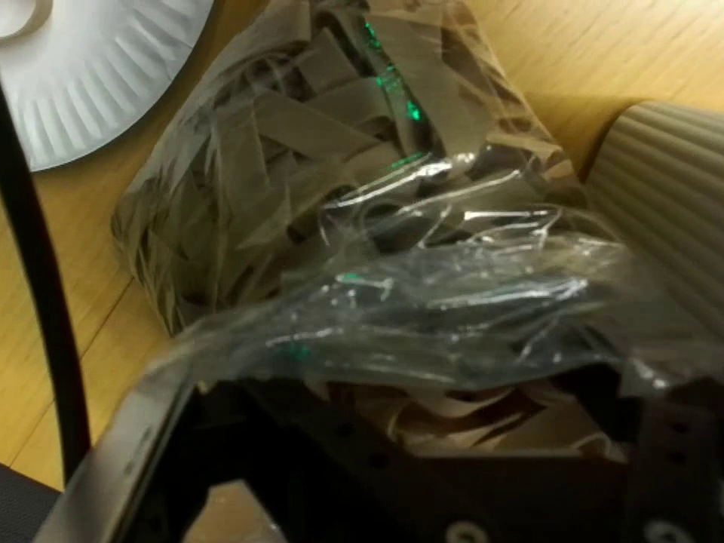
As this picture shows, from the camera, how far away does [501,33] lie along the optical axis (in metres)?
0.225

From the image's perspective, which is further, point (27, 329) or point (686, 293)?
point (27, 329)

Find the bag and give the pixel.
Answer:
(338,174)

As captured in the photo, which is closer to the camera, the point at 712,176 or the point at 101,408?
the point at 712,176

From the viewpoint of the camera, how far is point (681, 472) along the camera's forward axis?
0.262 feet

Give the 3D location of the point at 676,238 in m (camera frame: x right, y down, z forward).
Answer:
(0.100, -0.010, 0.181)

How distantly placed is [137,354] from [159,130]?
129mm

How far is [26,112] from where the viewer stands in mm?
233

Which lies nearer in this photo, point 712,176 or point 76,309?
point 712,176

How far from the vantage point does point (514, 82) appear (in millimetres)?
235

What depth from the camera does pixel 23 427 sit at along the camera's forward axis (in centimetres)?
32.6

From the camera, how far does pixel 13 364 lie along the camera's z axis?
30.5cm

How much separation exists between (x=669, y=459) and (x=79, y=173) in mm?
256

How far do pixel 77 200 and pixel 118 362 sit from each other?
0.317 ft

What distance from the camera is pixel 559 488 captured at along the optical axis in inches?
3.34

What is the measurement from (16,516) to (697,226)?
0.407m

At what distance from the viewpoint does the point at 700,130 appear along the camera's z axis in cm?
18.9

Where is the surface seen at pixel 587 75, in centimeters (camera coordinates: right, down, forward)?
(9.3, -8.1, 23.4)
